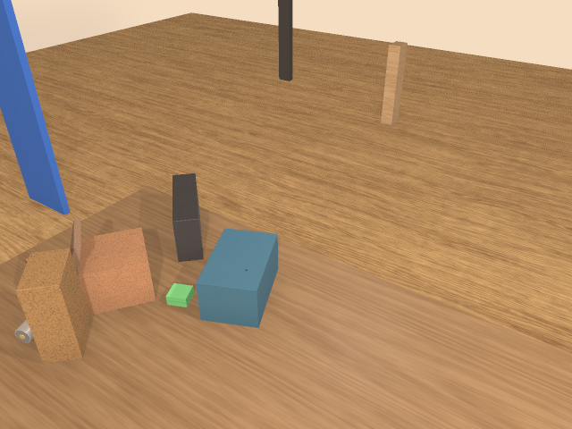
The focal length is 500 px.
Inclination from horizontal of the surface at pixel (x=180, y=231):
90 degrees
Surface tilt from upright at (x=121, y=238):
90 degrees
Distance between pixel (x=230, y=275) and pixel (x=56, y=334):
9.7 in
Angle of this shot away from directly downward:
57 degrees
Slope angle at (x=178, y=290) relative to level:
0 degrees
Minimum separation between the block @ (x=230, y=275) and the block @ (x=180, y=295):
1.2 in
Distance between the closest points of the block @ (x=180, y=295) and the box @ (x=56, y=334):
4.6 in
